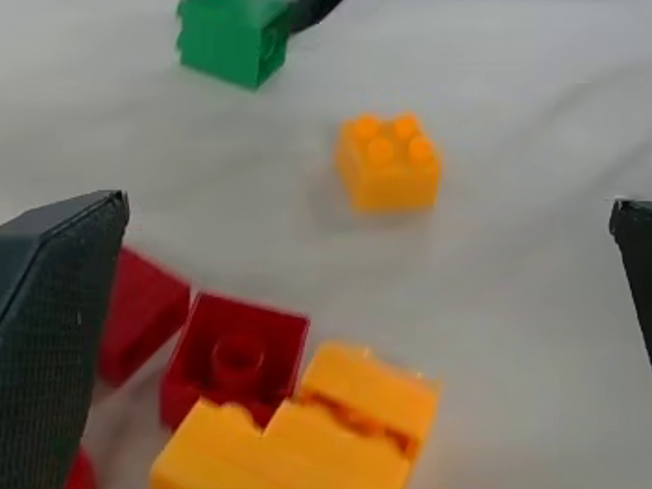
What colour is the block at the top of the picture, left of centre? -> Green
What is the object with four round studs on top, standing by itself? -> A toy building brick
nearer the camera? the dark red brick at <231, 357> or the spot at pixel <392, 207> -> Looks like the dark red brick at <231, 357>.
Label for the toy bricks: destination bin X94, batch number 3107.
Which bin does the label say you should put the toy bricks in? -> X94
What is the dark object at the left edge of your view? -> A gripper finger
Does the gap between the lens and the lone yellow brick at <386, 159> exceed 10cm? -> Yep.
